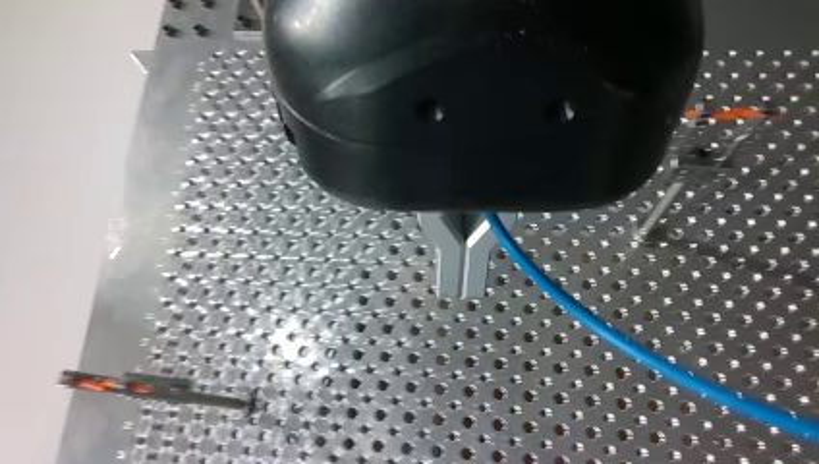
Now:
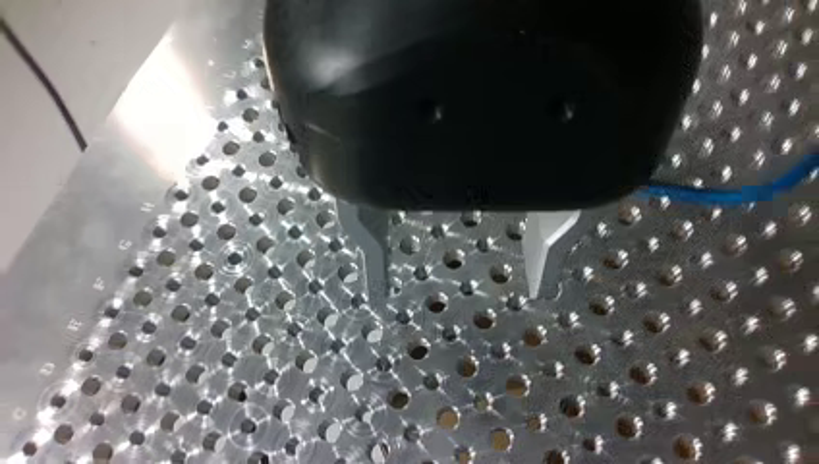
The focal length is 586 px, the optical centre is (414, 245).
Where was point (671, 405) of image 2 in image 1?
out of view
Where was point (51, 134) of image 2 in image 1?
out of view
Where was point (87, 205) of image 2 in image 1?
out of view
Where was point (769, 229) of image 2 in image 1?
out of view
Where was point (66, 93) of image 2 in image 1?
out of view
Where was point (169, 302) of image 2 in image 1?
out of view
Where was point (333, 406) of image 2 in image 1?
out of view
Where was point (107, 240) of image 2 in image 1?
out of view
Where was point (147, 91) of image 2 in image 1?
out of view
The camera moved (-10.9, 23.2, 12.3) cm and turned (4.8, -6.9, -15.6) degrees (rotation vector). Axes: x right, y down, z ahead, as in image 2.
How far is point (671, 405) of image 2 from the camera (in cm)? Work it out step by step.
In image 1: out of view, so can't triangulate
Estimated depth ~ 20.9 cm
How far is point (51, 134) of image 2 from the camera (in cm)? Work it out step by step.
In image 1: out of view, so can't triangulate
Estimated depth ~ 30.4 cm
